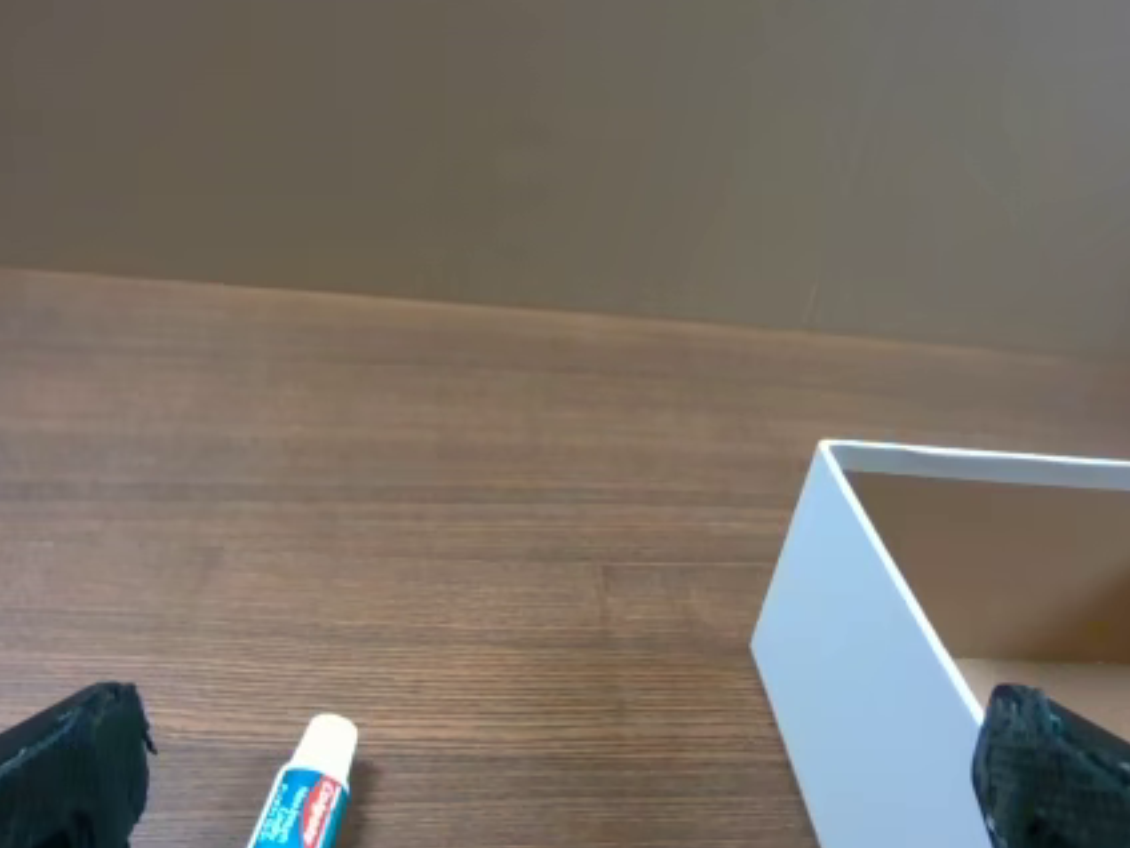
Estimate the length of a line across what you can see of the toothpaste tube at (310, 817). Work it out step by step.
True size ≈ 2.2 cm
Edges: (267, 799), (335, 828)
Size in the image = √((335 − 267)² + (828 − 799)²) = 74 px
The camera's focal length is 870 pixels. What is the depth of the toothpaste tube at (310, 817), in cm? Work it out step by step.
Distance = focal length × true size ÷ size in the image = 870 × 2.2 ÷ 74 = 25.9 cm
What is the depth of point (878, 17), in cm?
54.2
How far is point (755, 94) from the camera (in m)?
0.56
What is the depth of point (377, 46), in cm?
52.5
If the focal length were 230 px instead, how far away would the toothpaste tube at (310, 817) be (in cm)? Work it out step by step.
Distance = focal length × true size ÷ size in the image = 230 × 2.2 ÷ 74 = 6.8 cm
